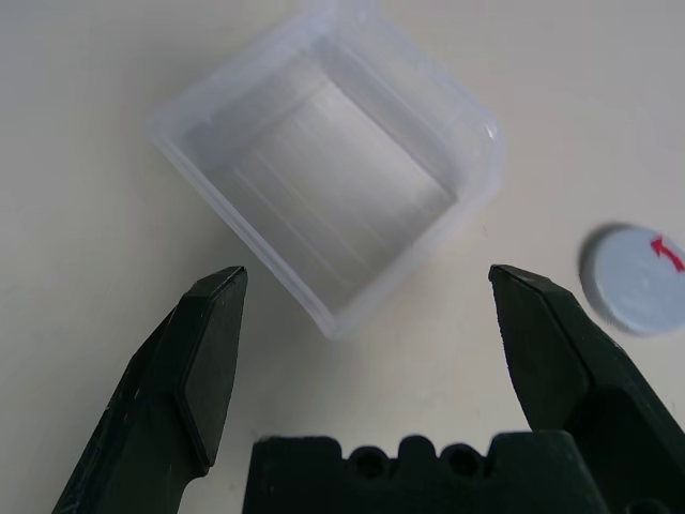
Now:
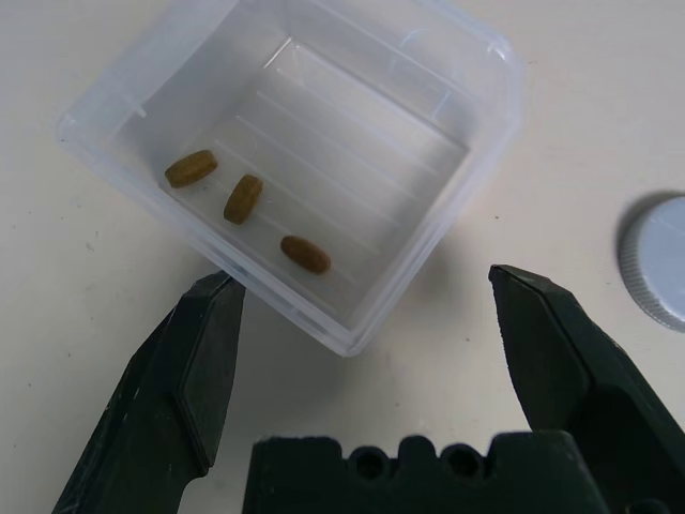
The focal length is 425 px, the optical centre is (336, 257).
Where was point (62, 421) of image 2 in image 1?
[100, 408]
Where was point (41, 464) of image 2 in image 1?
[80, 444]
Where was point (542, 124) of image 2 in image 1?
[519, 179]
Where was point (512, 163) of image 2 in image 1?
[493, 210]
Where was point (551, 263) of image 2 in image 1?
hidden
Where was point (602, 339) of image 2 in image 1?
on the gripper
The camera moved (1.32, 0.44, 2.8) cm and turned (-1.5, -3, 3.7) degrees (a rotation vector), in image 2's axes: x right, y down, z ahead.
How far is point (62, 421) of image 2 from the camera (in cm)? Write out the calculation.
Same point in image 1: (100, 408)
Lens distortion: small
Without the rotation = (100, 408) rotated by (1.5, 3, -3.7) degrees = (140, 405)
Parallax in x = 140 - 62 = 78 px
Pixels from centre = 140 - 336 = -196 px
Depth = (focal length * move right - pixels from centre * move ahead) / parallax = (425 * 1.32 - (-196) * 2.8) / 78 = (561 - (-548.8)) / 78 = 1109.8 / 78 = 14.2 cm
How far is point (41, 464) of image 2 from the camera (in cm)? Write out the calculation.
Same point in image 1: (80, 444)
Lens distortion: small
Without the rotation = (80, 444) rotated by (1.5, 3, -3.7) degrees = (124, 441)
Parallax in x = 124 - 41 = 83 px
Pixels from centre = 124 - 336 = -212 px
Depth = (focal length * move right - pixels from centre * move ahead) / parallax = (425 * 1.32 - (-212) * 2.8) / 83 = (561 - (-593.6)) / 83 = 1154.6 / 83 = 13.9 cm
